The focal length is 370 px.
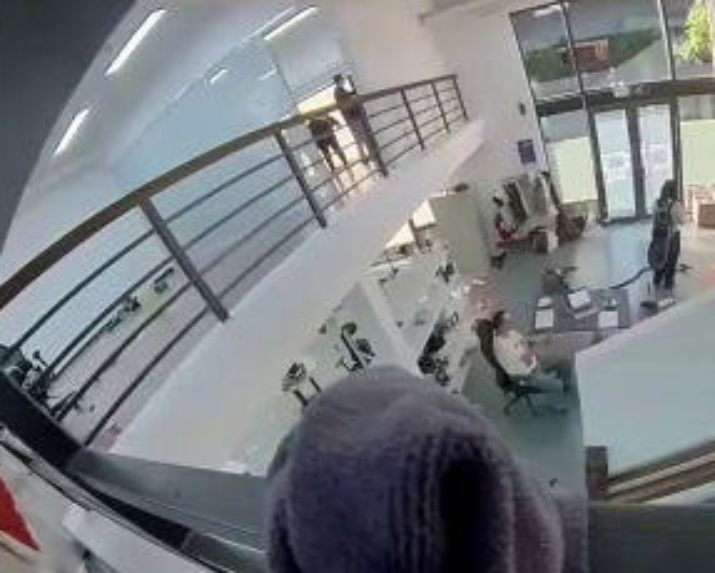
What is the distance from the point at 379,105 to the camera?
4547 mm

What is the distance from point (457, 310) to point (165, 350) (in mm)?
3636

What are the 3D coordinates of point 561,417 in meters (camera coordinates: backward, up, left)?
(-3.292, -1.263, -2.075)

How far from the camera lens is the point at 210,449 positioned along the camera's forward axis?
1767mm

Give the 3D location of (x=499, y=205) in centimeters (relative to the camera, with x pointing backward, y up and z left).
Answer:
(-683.5, 159.2, -251.9)

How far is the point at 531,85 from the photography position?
594.2 centimetres

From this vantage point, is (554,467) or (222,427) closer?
(222,427)

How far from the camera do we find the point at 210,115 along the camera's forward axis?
540.2cm

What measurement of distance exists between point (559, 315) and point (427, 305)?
1.488 m

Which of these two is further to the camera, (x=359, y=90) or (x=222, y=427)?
(x=359, y=90)

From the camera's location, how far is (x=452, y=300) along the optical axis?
4725 mm

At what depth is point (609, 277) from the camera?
488.0cm

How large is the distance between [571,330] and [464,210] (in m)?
3.979

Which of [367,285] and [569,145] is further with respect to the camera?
[569,145]

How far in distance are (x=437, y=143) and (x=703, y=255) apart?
4.386 m

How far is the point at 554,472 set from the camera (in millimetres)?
2819

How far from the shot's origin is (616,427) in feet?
5.326
